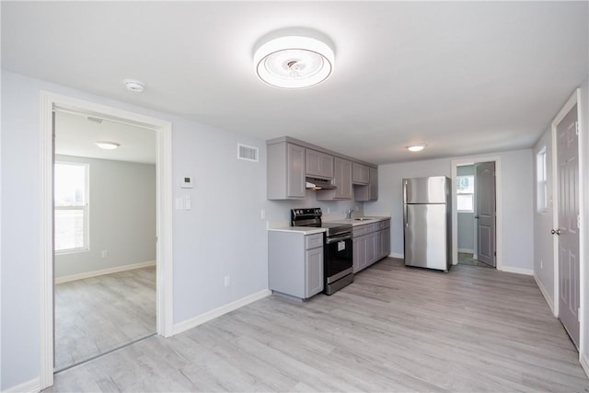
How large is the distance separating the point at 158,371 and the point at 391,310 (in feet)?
8.13

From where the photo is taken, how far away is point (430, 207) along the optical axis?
4.97 metres

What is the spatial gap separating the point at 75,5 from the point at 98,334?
2915 millimetres

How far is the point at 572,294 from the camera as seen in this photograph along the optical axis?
240 centimetres

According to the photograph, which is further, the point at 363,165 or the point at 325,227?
the point at 363,165

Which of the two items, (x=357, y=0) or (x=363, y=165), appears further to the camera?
(x=363, y=165)

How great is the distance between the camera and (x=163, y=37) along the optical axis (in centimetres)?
145

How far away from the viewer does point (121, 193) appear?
5.46m

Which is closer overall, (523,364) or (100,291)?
(523,364)

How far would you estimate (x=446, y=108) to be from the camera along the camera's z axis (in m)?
2.55

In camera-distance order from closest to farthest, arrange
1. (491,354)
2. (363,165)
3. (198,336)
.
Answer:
(491,354) < (198,336) < (363,165)

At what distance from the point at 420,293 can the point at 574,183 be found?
7.20ft

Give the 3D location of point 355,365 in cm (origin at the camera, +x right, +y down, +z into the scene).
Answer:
(49, 135, 214)

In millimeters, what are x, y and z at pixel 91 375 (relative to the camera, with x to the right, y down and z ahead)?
(-1571, 1389, 2072)

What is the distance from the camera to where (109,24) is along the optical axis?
4.41ft

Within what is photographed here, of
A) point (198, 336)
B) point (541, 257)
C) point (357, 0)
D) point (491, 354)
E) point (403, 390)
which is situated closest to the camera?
point (357, 0)

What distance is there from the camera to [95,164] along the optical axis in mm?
5105

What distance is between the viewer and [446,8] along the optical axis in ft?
4.09

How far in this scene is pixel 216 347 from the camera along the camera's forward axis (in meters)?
2.44

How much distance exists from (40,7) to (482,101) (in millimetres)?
3076

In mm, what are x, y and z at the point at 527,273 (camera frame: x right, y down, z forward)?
(4055, 1344, 4652)

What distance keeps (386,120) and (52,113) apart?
3012mm

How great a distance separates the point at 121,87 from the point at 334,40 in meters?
1.68
